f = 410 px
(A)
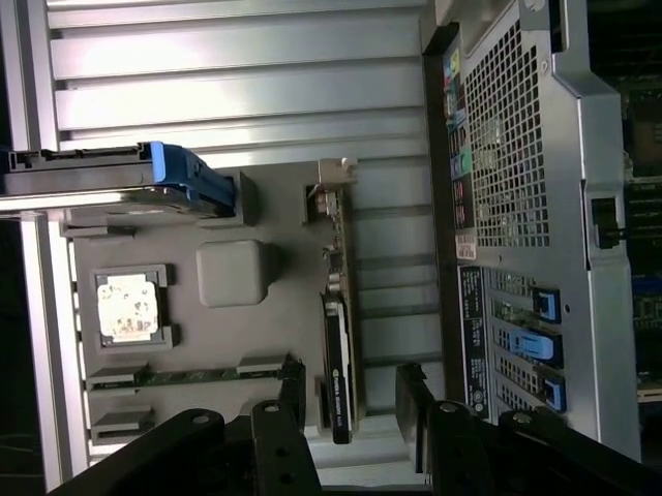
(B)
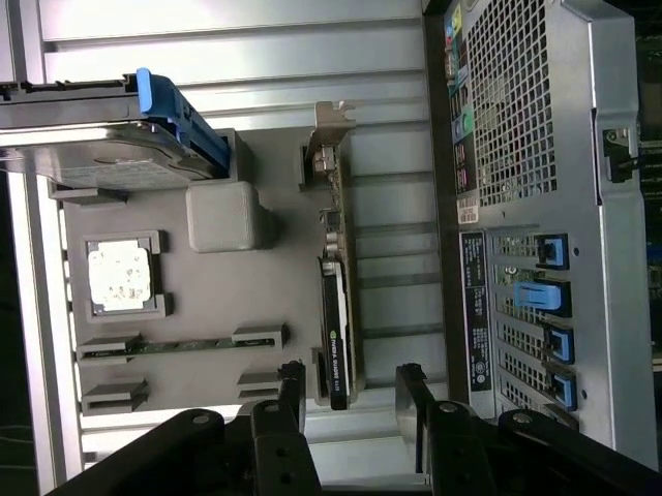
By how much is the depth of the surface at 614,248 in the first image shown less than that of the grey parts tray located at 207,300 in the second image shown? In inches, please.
6.1
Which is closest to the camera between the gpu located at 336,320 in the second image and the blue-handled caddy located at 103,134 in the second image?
blue-handled caddy
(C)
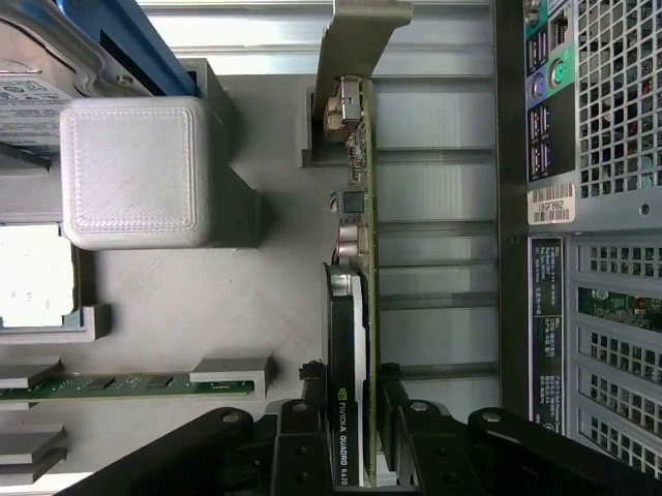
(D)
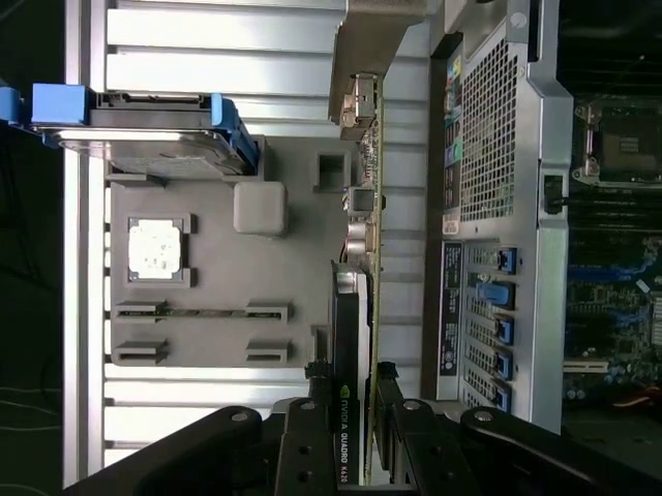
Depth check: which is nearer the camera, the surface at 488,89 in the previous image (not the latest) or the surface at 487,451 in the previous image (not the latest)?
surface at 487,451 in the previous image (not the latest)
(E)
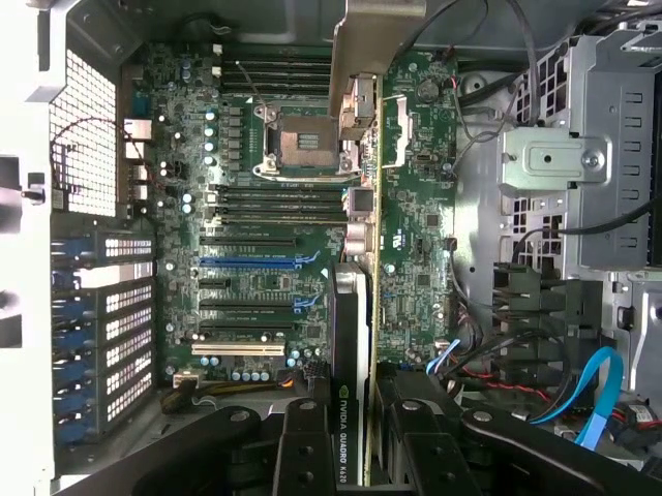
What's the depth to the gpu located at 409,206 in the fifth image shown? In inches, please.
15.5
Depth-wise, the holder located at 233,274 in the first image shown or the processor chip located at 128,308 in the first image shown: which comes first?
holder
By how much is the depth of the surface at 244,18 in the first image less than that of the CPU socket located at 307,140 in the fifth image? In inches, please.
2.8
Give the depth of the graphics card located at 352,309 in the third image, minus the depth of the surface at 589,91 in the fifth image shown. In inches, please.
-6.9
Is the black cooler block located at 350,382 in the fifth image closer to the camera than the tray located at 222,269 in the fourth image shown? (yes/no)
yes
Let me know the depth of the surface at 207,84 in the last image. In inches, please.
15.0
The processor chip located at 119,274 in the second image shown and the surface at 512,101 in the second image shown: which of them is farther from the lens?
processor chip located at 119,274 in the second image shown
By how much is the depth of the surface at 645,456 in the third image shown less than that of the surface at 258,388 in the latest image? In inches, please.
8.8
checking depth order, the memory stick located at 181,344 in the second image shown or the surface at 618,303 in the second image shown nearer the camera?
surface at 618,303 in the second image shown
